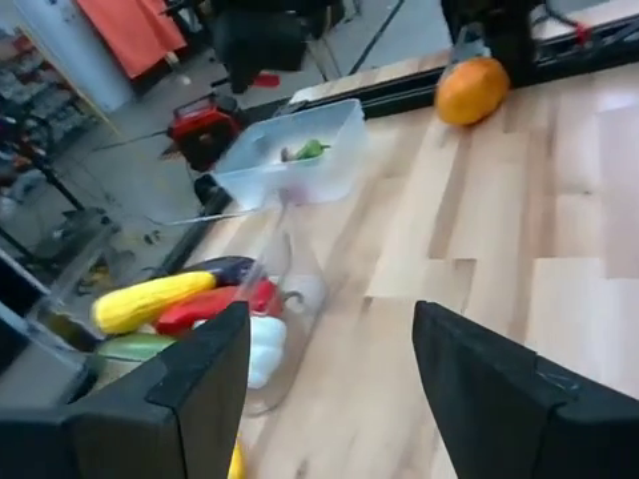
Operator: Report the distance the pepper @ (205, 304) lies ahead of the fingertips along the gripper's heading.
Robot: 0.256 m
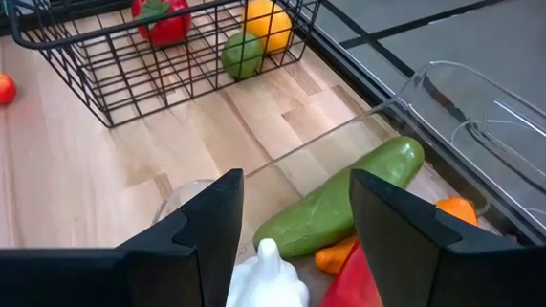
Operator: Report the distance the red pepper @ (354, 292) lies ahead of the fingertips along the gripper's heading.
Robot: 0.044 m
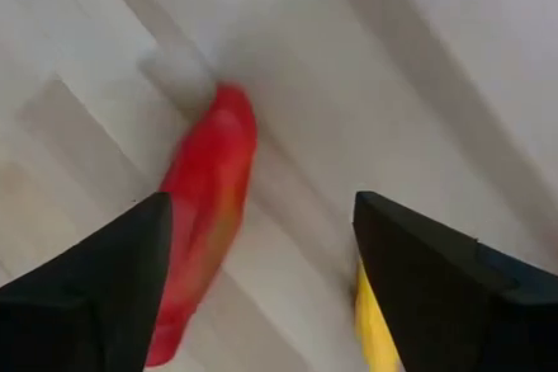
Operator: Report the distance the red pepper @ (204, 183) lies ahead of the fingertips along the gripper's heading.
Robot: 0.039 m
